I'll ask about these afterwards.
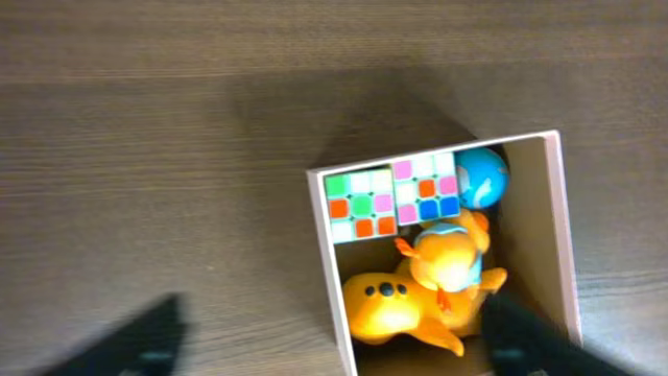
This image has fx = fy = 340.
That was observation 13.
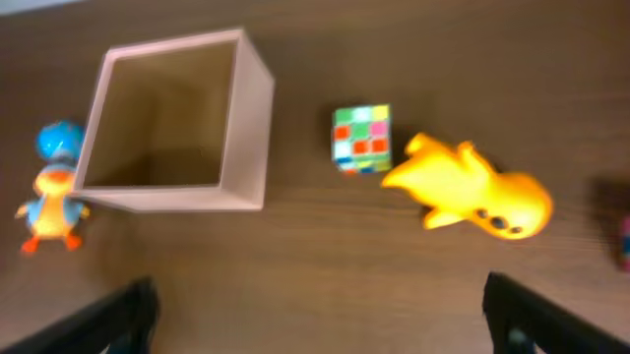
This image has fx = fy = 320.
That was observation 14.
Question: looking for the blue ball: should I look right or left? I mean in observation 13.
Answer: Right.

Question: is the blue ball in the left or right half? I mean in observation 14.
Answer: Left.

